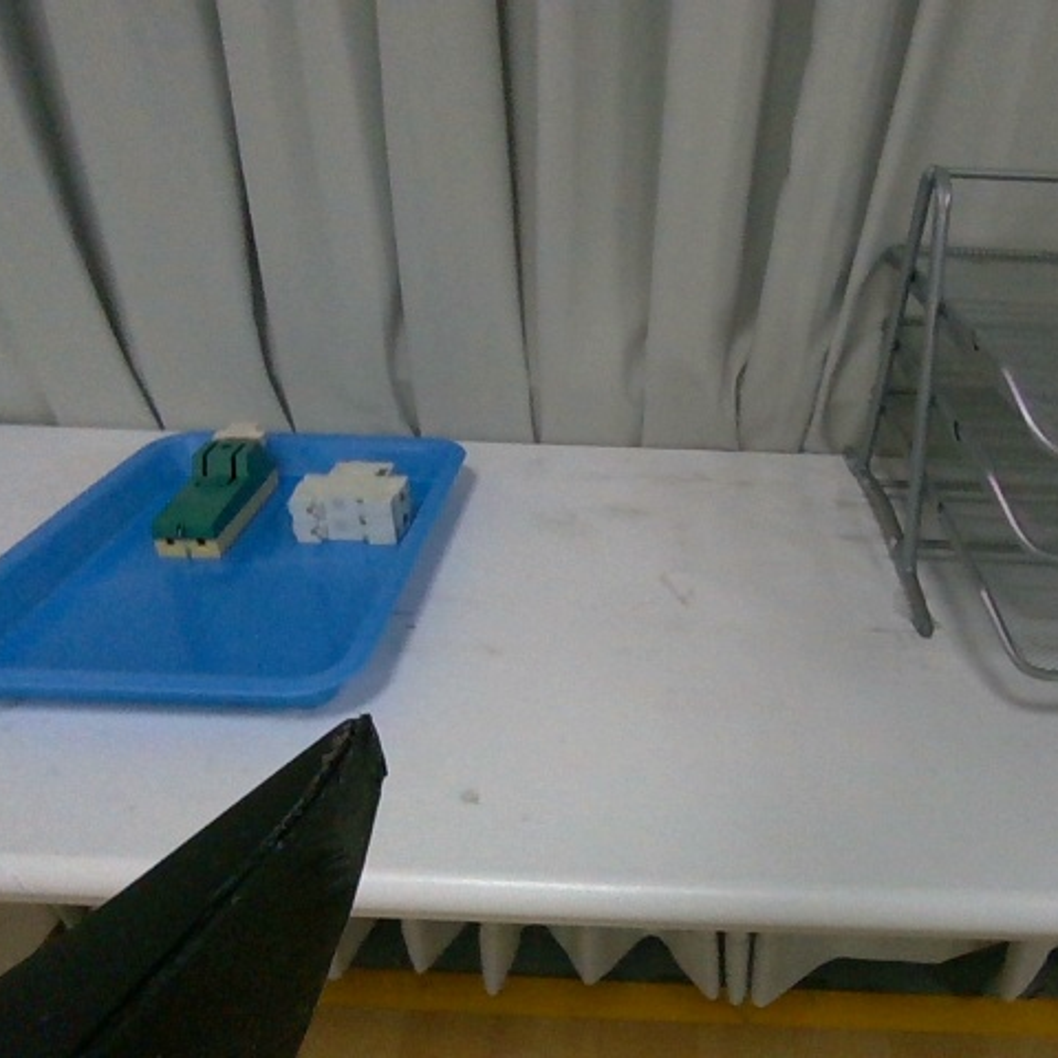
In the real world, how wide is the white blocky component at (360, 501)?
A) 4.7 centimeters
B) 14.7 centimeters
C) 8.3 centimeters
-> C) 8.3 centimeters
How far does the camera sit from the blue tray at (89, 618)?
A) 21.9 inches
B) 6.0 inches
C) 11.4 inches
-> A) 21.9 inches
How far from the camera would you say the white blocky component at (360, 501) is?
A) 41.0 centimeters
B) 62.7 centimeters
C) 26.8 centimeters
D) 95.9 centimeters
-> B) 62.7 centimeters
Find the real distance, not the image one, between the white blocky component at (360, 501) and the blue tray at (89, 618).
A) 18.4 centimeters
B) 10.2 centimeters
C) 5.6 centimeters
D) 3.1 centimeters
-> A) 18.4 centimeters
